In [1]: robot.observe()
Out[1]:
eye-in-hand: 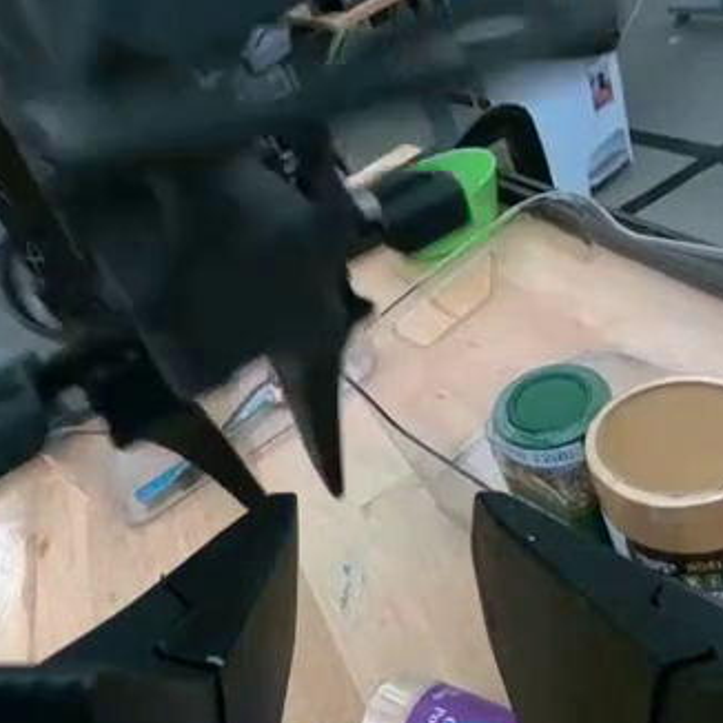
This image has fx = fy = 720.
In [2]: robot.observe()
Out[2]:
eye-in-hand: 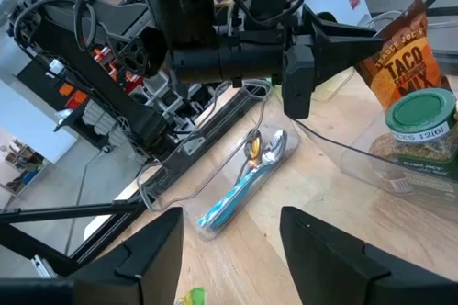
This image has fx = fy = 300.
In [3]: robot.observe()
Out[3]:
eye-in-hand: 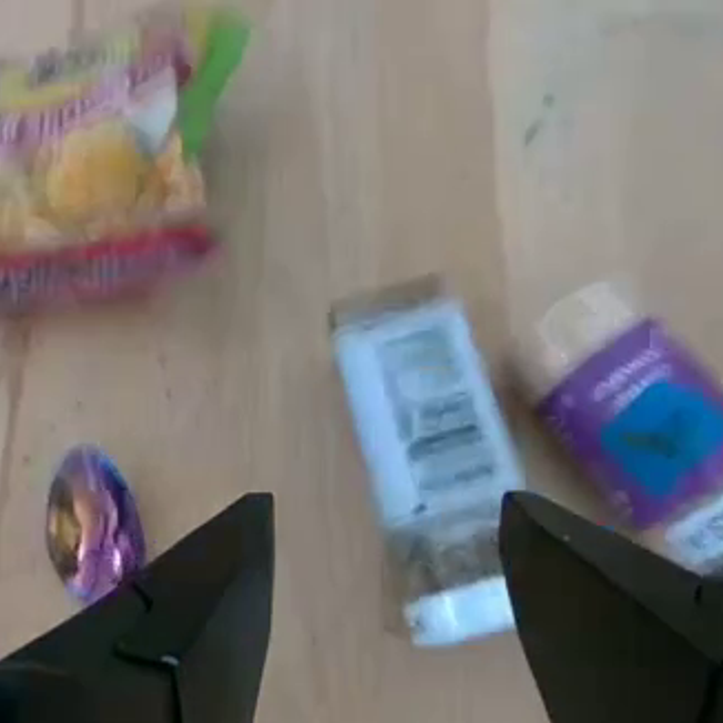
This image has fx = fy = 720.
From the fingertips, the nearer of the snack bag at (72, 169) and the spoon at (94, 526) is the spoon.
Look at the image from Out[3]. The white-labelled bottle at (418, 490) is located 10 centimeters from the end effector's fingertips.
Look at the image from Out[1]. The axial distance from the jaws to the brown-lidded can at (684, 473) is 11 centimeters.
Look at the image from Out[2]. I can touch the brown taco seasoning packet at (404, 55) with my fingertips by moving 19 centimeters right, 6 centimeters up and 22 centimeters forward.
